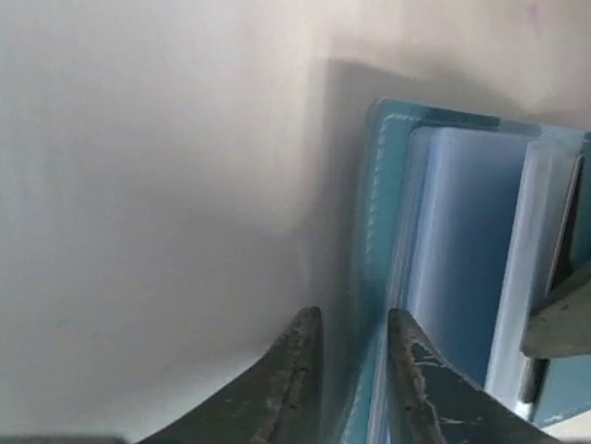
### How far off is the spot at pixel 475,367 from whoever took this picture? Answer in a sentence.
Seen from the camera, the spot at pixel 475,367 lies at a depth of 17.4 centimetres.

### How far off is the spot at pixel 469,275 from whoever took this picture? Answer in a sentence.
Seen from the camera, the spot at pixel 469,275 lies at a depth of 16.4 centimetres.

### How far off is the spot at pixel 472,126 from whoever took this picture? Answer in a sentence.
Seen from the camera, the spot at pixel 472,126 lies at a depth of 16.4 centimetres.

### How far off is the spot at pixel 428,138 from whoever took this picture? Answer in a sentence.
Seen from the camera, the spot at pixel 428,138 lies at a depth of 14.9 centimetres.

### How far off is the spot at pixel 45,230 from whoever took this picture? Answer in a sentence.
Seen from the camera, the spot at pixel 45,230 lies at a depth of 11.2 centimetres.

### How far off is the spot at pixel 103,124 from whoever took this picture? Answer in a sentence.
Seen from the camera, the spot at pixel 103,124 lies at a depth of 11.4 centimetres.

